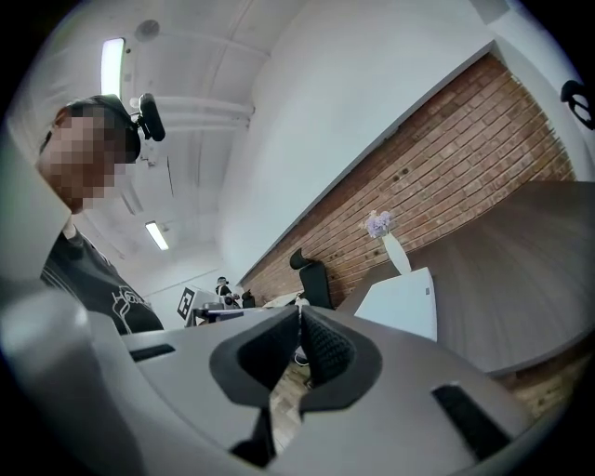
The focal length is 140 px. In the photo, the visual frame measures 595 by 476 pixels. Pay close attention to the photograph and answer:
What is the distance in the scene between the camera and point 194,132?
1431mm

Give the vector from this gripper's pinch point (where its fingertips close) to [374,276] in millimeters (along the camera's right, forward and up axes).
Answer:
(489, 715, -205)

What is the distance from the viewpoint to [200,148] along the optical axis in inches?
66.44

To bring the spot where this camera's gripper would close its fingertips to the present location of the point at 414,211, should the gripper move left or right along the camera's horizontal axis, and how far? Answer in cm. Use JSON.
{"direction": "right", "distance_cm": 71.5}

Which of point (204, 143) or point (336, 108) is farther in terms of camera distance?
point (204, 143)

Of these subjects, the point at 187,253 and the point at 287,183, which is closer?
the point at 287,183

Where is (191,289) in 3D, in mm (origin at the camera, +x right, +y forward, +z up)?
(-197, 209, -97)

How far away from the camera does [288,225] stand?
1.393 meters

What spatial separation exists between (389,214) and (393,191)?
34.6 centimetres

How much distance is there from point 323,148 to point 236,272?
3434mm

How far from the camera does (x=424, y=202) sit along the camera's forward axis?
25.93 inches

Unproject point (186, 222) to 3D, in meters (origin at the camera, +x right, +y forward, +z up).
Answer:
(-2.828, 2.955, 0.348)

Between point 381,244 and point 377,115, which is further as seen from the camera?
point 381,244

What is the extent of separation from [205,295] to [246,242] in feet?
7.207

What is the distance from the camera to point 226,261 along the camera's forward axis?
3.857 m

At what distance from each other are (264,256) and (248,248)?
38.1cm

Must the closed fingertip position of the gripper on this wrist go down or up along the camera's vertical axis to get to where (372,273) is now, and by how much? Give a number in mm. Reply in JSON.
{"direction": "down", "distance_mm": 203}

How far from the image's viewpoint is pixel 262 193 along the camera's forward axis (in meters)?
1.582

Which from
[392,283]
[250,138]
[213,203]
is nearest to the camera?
[392,283]

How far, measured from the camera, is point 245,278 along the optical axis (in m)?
3.373

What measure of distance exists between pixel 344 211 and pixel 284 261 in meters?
1.127

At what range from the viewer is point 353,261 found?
1.127m

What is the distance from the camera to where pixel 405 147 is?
64.0cm

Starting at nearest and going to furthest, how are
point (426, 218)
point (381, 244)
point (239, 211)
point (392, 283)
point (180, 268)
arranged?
point (392, 283), point (426, 218), point (381, 244), point (239, 211), point (180, 268)

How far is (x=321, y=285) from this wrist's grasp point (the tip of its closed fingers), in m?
1.178

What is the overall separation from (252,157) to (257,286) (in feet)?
8.389

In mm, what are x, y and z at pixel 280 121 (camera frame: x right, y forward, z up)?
(-179, 1101, 1091)
